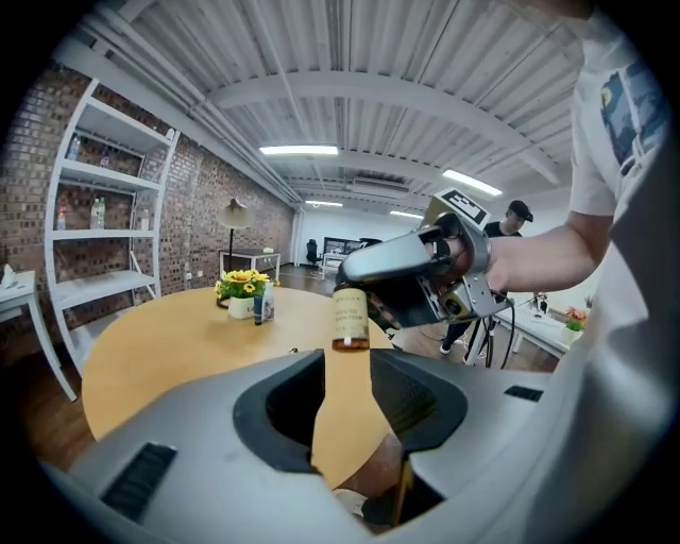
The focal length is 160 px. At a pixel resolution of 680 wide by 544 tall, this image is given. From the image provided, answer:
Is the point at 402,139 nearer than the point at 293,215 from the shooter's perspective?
Yes

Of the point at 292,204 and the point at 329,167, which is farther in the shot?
the point at 292,204

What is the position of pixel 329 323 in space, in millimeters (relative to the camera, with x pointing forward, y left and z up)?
(619, 56, -227)

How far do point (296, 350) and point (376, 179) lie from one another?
4.573 m

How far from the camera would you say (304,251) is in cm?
560.6

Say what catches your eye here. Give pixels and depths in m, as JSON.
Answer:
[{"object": "ceiling lights", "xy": [313, 150], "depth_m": 1.982}]

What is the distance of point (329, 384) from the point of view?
0.319 meters

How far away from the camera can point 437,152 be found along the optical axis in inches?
92.86

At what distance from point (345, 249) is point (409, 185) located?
286.9cm

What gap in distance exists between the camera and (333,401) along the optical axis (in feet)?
0.894

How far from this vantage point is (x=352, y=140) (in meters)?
2.542

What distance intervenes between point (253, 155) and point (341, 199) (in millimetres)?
3287

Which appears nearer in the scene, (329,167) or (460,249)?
(460,249)

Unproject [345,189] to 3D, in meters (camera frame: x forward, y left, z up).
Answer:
(4.607, -0.056, 2.360)

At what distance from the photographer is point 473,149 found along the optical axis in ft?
6.223

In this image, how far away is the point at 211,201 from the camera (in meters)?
2.199

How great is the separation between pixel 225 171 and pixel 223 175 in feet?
0.344

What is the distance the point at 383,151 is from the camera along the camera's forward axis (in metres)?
2.750
